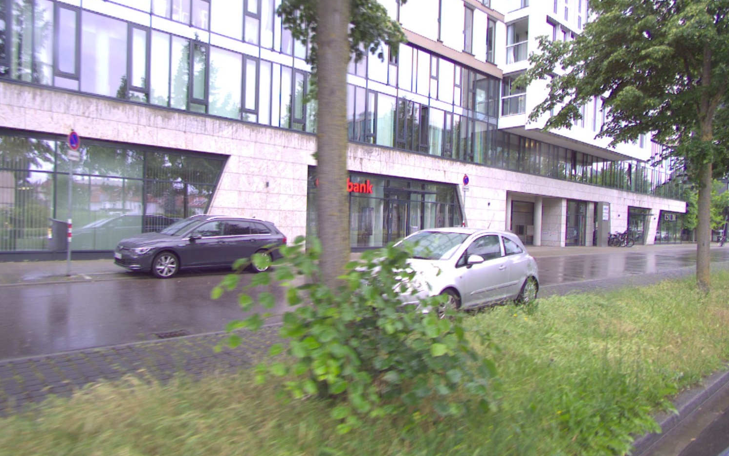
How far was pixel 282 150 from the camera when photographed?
60.9 feet

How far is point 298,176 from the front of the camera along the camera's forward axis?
1911 centimetres

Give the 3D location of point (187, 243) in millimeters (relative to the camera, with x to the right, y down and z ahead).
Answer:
(-4315, 375, 11536)

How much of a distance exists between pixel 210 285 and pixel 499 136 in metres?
26.0

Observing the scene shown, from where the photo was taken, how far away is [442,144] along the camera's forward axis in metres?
25.8

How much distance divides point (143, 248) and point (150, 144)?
18.0 ft

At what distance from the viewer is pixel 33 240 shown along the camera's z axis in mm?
13321

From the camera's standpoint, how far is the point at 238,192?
17.3 m

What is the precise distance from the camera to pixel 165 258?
1128cm

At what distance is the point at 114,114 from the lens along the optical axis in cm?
1425

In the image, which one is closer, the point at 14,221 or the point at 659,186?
the point at 659,186

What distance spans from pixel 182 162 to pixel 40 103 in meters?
5.07

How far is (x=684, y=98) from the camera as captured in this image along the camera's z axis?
35.2ft

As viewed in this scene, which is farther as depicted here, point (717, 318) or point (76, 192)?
point (76, 192)

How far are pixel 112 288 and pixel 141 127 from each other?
7.09 metres

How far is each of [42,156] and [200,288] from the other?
24.4ft

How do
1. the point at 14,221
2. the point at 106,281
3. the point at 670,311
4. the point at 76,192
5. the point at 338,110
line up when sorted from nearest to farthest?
the point at 338,110
the point at 670,311
the point at 106,281
the point at 14,221
the point at 76,192

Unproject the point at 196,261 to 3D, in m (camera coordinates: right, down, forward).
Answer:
(-4.15, 0.79, 11.71)

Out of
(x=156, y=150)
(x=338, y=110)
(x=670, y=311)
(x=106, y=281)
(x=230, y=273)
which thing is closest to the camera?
(x=230, y=273)

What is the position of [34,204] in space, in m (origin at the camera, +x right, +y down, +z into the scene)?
(-9.37, -0.65, 13.13)

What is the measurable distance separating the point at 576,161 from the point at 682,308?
106ft

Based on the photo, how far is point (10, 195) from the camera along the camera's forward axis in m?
12.7

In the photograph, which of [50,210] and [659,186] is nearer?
[659,186]
